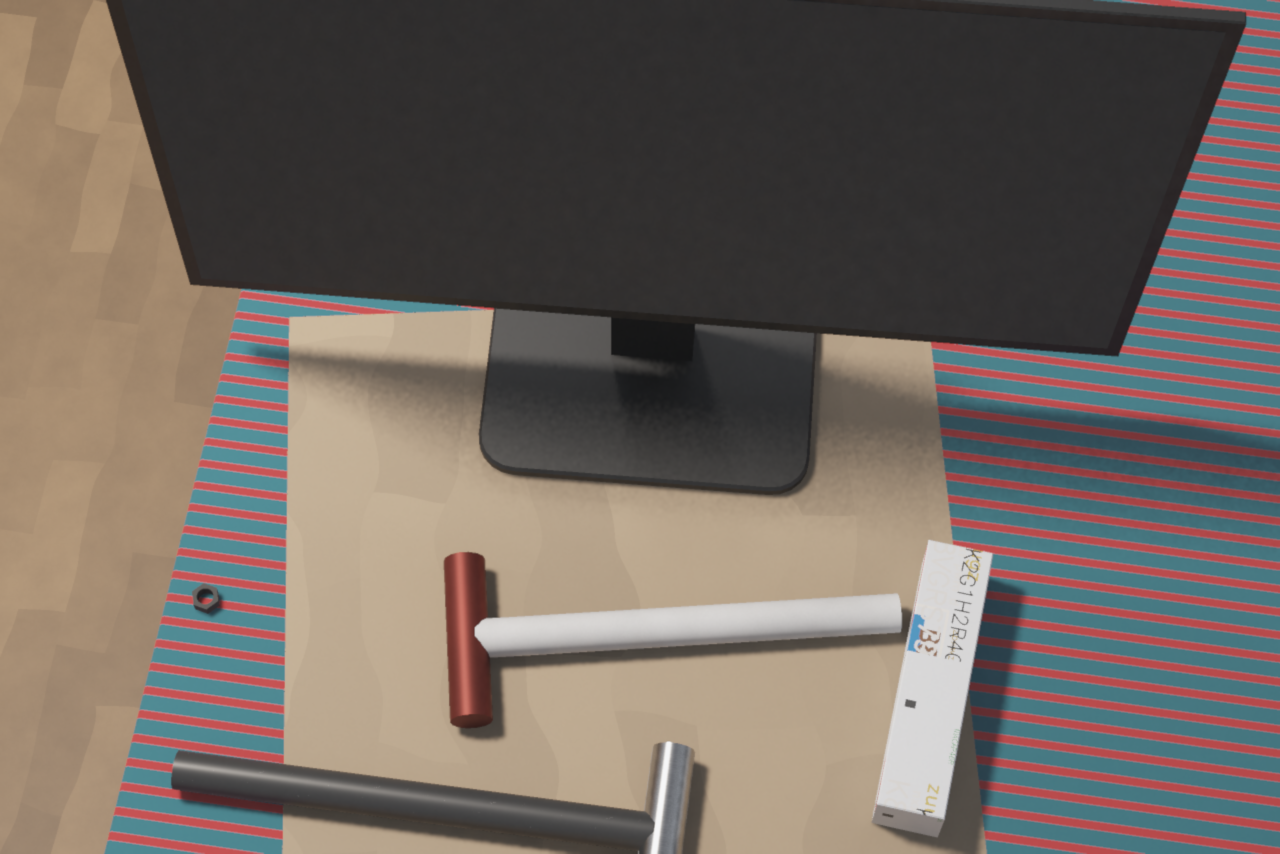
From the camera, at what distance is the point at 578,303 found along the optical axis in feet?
5.456

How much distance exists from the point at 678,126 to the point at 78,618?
1.396 metres

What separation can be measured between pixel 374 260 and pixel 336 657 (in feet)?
0.837

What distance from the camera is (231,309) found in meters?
2.831

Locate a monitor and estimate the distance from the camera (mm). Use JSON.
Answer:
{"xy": [682, 190], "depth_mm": 1527}

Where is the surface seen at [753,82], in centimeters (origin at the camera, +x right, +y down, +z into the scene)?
(6.2, -18.9, 141.9)

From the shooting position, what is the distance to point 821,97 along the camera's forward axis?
142.7 centimetres

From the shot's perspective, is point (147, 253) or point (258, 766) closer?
point (258, 766)

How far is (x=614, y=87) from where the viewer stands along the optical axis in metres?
1.435

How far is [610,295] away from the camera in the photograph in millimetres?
1650

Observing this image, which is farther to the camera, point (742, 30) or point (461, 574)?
point (461, 574)

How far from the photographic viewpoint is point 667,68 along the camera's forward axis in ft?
4.639

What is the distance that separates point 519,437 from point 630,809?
26.9 centimetres

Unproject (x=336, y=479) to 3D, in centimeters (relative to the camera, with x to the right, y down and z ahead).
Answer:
(-20.1, 3.5, 171.4)

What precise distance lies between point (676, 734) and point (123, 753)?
1119 millimetres

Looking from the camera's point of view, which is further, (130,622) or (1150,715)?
(130,622)

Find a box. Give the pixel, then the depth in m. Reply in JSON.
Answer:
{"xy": [932, 689], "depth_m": 1.613}

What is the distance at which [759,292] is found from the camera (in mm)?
1631

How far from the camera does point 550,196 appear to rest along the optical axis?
1546mm
